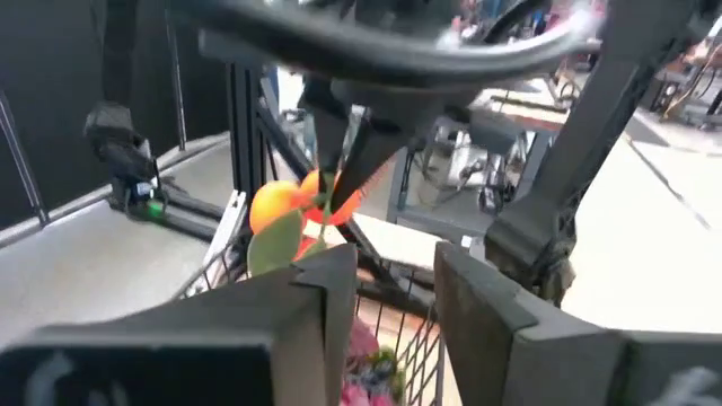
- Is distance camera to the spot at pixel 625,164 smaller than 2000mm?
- no
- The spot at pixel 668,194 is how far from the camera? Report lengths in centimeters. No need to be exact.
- 261cm
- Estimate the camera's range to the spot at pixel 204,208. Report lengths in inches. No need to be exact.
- 24in
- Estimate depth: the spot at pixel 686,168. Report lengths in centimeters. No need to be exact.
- 313cm
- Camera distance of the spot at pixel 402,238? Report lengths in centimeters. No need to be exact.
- 62cm
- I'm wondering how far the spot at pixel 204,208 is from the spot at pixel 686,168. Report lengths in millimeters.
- 4023mm
